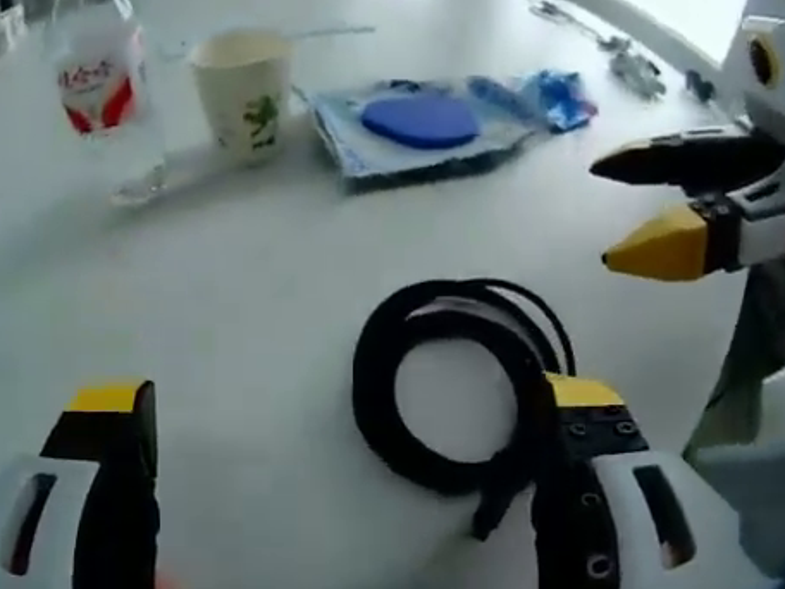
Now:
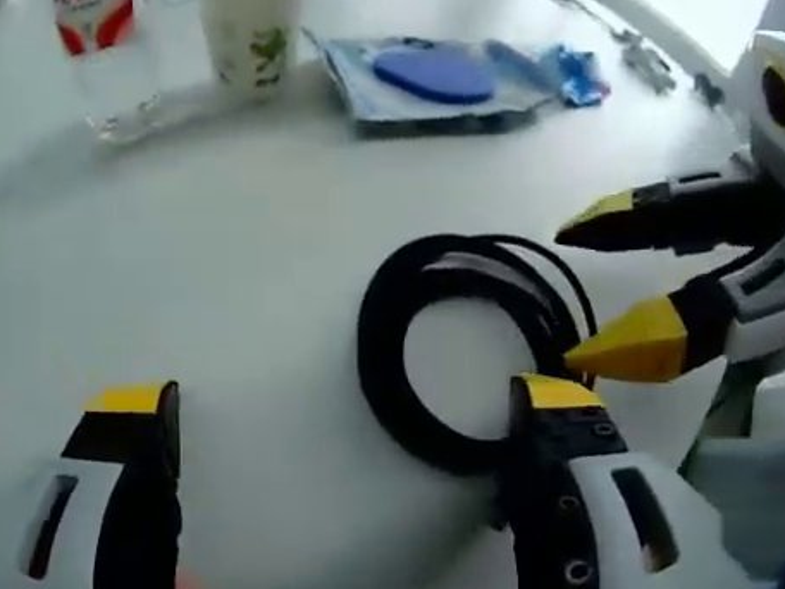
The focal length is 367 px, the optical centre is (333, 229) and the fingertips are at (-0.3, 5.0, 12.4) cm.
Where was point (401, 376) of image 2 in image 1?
[394, 412]
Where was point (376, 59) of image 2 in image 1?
[363, 110]
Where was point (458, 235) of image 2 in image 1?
[449, 280]
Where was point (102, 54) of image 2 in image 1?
[108, 132]
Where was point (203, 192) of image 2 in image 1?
[211, 254]
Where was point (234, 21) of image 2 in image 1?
[228, 95]
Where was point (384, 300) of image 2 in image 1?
[378, 343]
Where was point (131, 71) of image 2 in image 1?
[136, 140]
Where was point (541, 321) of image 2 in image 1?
[525, 359]
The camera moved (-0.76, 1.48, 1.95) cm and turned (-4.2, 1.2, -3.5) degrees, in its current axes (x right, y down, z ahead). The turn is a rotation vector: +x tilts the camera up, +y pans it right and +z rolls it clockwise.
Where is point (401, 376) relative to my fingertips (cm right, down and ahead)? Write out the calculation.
In image 1: (394, 412)
Lens distortion: large, but it mostly cancels out here
Corrected for the turn = (394, 412) rotated by (4.2, -1.2, 3.5) degrees = (374, 382)
Parallax in x = 374 - 401 = -27 px
Pixels from centre = 374 - 333 = 41 px
Depth = (focal length * move right - pixels from centre * move ahead) / parallax = (367 * (-0.76) - 41 * 1.95) / (-27) = (-278.92 - 79.95) / (-27) = -358.87 / (-27) = 13.3 cm
Right of the camera: about 2.7 cm
Down from the camera: about 5.7 cm
From the fingertips = (right, down, depth) - fingertips = (2.7, 5.7, 13.3) - (-0.3, 5.0, 12.4) = (3.0, 0.7, 0.9) cm
Is that point where the fingertips would close? maybe
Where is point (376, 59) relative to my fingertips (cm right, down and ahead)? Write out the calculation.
In image 1: (363, 110)
Lens distortion: too large to triangulate
Depth by eye: about 25.9 cm
Right of the camera: about 3.3 cm
Down from the camera: about -13.0 cm
From the fingertips = (right, down, depth) - fingertips = (3.3, -13.0, 25.9) - (-0.3, 5.0, 12.4) = (3.6, -18.0, 13.5) cm
Is that point where the fingertips would close? no
